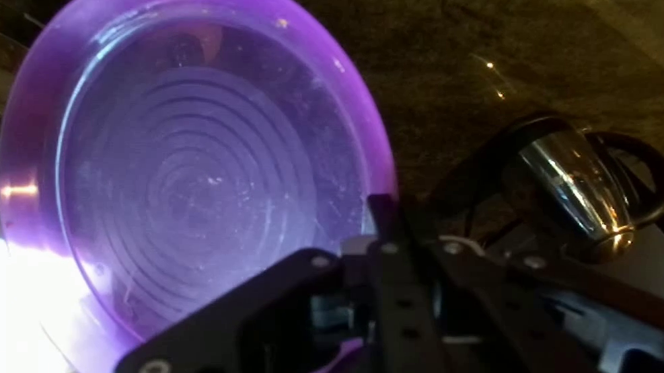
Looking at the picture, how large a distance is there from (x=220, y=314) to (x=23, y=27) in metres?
0.44

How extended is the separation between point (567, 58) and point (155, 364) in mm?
705

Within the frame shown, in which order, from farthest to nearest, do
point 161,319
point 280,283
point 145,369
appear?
point 161,319 → point 280,283 → point 145,369

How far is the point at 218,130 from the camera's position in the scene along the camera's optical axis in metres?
0.20

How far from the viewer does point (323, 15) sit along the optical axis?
0.51 metres

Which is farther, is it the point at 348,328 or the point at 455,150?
the point at 455,150

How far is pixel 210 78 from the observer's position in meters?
0.19

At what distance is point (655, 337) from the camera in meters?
0.10

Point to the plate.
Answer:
[196,181]

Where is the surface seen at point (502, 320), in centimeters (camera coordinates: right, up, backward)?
(3.2, -2.5, -9.5)

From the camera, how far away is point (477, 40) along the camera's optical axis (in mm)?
599

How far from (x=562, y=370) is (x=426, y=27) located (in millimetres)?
531

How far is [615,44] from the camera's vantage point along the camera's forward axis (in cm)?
67.4

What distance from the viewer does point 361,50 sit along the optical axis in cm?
56.0

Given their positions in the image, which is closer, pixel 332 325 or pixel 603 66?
pixel 332 325

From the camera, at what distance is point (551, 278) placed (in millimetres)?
117

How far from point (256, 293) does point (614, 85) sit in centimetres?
78.4

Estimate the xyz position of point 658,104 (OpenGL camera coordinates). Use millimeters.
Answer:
(516, 131, -818)
